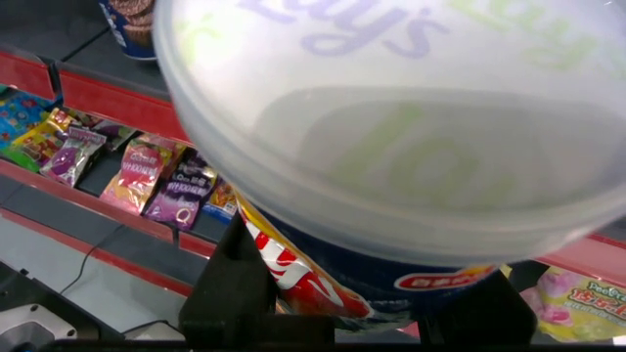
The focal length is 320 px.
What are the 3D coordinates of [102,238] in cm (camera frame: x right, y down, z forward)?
(-69.1, 20.1, 106.7)

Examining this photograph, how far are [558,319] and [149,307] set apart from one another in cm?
106.7

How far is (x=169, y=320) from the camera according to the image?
1.008 m

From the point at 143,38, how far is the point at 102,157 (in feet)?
2.009

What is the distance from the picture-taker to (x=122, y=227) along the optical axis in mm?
1087

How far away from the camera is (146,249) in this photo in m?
1.054

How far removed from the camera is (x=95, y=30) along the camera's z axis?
38.2 cm

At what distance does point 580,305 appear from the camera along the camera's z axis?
20.66 inches

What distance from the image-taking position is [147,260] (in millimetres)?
1039

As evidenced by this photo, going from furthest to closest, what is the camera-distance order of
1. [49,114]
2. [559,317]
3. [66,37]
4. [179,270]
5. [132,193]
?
[179,270] > [49,114] > [132,193] > [559,317] > [66,37]

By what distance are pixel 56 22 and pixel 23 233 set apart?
108.0 cm

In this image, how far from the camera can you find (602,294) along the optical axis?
500mm

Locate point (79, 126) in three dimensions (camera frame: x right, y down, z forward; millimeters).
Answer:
(-571, -125, 794)

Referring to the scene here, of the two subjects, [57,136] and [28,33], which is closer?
[28,33]

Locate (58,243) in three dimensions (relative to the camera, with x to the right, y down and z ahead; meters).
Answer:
(-0.870, 0.229, 1.110)

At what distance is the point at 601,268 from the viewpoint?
0.262 metres

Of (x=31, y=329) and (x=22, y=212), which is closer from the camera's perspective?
(x=31, y=329)

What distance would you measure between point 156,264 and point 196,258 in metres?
0.123

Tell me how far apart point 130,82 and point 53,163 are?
0.597 m

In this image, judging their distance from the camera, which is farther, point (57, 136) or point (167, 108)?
point (57, 136)

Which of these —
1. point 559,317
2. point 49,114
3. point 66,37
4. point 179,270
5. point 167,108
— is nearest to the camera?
point 167,108

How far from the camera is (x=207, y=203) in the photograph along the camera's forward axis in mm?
687

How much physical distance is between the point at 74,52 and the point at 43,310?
297 millimetres
